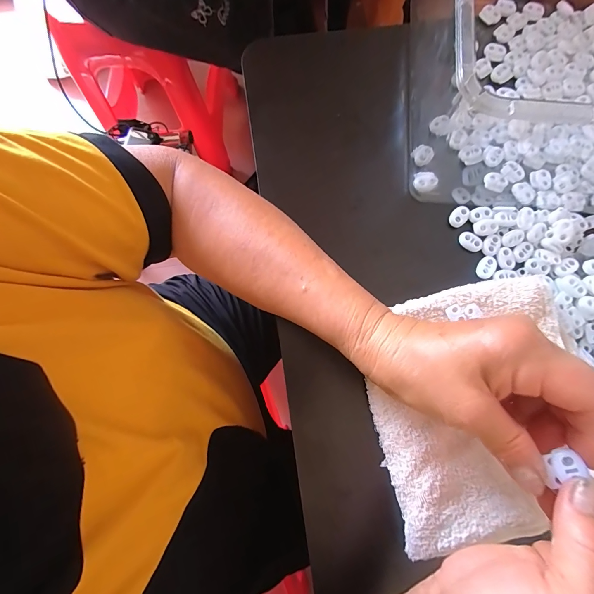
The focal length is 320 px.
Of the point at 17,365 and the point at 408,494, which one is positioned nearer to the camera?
the point at 17,365

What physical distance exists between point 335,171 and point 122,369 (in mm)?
265

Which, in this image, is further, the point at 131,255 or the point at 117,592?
the point at 131,255

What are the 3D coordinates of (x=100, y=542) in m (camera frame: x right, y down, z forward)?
(-0.106, 0.133, 0.171)

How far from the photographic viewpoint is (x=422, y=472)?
9.61 inches

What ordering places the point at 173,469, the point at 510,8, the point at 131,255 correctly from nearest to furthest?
the point at 173,469, the point at 131,255, the point at 510,8

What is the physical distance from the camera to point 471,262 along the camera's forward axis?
0.301m

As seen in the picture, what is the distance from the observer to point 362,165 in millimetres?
329

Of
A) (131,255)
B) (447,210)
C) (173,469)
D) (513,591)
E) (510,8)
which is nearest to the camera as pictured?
(513,591)

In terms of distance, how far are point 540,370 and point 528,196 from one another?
0.231 m

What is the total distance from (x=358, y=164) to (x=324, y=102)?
88mm

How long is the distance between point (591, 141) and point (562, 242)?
0.116 m

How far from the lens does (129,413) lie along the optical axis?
0.202 m

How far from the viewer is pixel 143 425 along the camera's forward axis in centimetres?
21.1

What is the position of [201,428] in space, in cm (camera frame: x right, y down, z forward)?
(-8.0, 11.1, 26.6)

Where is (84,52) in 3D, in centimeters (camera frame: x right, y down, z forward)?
(-49.5, -57.0, 74.0)

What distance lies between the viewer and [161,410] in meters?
0.228

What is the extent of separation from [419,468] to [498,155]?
0.996 feet

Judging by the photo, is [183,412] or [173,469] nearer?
[173,469]

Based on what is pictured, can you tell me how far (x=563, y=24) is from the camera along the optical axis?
0.346m

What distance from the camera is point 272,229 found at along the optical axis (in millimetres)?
243

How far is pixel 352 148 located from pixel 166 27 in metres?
0.588

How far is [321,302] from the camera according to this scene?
21.8 centimetres
